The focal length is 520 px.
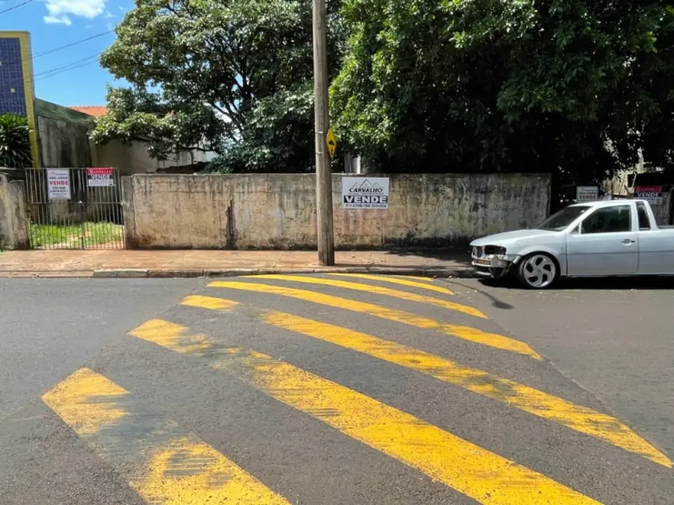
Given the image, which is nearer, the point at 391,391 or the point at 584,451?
the point at 584,451

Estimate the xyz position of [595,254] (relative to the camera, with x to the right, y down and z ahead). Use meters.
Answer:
(4.24, 0.03, 8.48)

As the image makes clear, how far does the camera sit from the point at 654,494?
2893mm

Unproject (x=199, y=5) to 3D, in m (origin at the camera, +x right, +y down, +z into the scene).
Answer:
(-4.34, -7.78, 16.31)

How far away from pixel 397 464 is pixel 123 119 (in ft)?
56.4

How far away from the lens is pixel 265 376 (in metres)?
4.52

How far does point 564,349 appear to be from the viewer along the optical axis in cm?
540

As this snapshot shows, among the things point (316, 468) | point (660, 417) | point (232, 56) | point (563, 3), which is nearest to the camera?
point (316, 468)

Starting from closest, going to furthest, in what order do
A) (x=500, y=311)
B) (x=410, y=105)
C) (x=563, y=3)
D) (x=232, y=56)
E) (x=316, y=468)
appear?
(x=316, y=468), (x=500, y=311), (x=563, y=3), (x=410, y=105), (x=232, y=56)

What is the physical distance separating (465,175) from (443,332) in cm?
717

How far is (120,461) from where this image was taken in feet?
10.4

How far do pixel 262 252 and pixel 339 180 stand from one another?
100 inches

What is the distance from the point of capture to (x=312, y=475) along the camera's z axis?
120 inches

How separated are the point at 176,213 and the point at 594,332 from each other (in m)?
9.86

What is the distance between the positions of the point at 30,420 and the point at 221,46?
50.3 ft

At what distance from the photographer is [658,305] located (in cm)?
732

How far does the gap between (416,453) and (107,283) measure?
764 centimetres

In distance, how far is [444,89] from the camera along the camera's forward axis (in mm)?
11406

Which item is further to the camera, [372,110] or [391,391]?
[372,110]

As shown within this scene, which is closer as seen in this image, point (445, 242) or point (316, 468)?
point (316, 468)

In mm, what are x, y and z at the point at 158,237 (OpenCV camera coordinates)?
(-4423, -377, 12859)

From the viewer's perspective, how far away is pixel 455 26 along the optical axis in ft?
29.8

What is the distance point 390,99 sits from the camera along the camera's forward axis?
1123 cm
